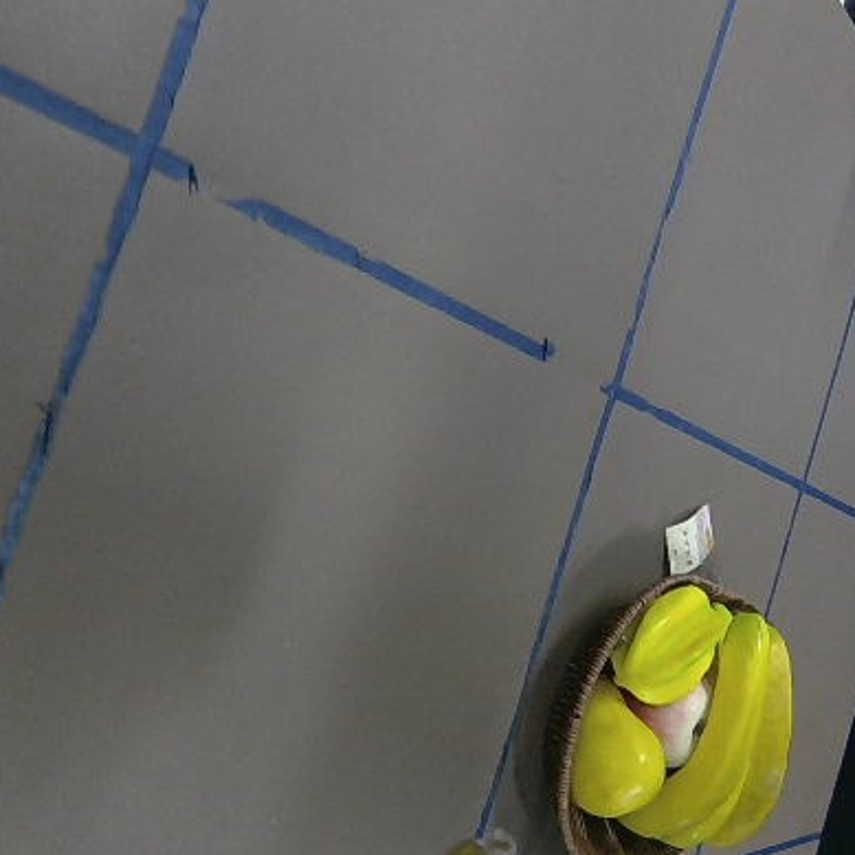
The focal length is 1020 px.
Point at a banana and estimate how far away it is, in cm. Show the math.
Position in the image: (700, 796)
Edge pixels: (663, 838), (768, 653)
Span in pixels = √((768 - 663)² + (838 - 653)²) = 213 px
True span ≈ 15.8 cm
Distance from the camera = focal length × true span / span in pixels = 1020 × 15.8 / 213 = 75.7 cm
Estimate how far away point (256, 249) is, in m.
0.454
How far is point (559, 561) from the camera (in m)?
0.699
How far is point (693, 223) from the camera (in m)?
0.755
